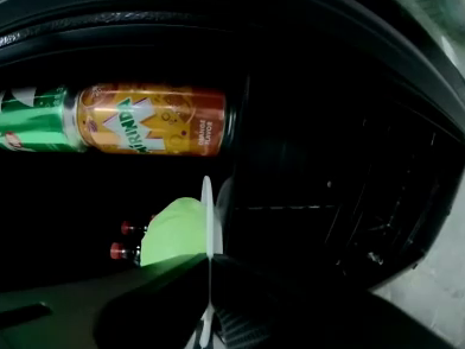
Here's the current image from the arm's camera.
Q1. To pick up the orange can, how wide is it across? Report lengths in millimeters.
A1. 46mm

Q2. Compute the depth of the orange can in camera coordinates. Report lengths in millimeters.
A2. 105mm

